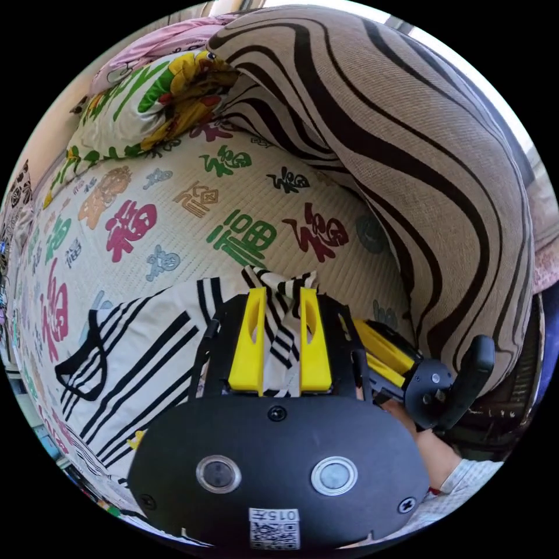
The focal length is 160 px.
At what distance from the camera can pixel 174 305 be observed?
0.231 m

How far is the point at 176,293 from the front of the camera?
0.775 feet

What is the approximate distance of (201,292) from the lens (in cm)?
24.7

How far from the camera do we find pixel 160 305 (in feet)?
0.734

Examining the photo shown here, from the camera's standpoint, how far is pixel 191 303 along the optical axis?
0.239 meters

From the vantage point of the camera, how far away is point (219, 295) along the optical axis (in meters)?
0.251

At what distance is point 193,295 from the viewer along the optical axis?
0.243 m
